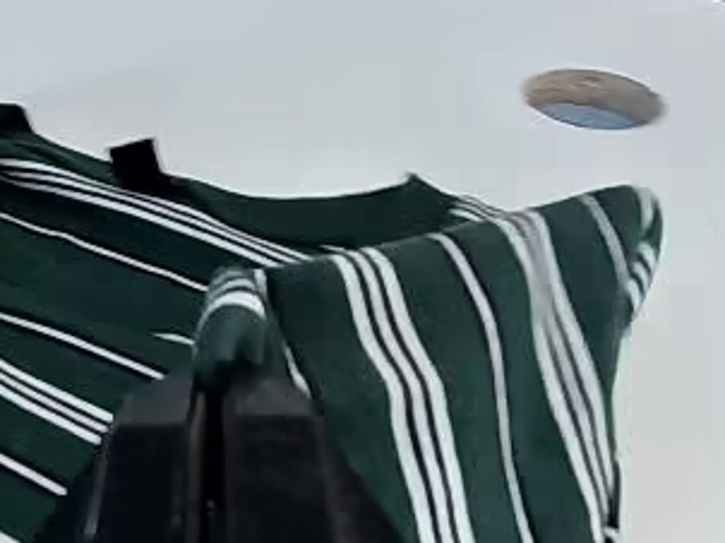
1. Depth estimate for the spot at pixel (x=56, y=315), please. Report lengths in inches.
6.9in
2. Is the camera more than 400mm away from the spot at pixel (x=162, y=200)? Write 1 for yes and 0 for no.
0
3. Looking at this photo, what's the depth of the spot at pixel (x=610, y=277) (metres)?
0.162m
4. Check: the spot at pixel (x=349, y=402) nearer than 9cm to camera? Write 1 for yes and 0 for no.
0
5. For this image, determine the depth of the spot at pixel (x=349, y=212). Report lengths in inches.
8.8in
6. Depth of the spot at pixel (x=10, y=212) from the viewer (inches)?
8.0in
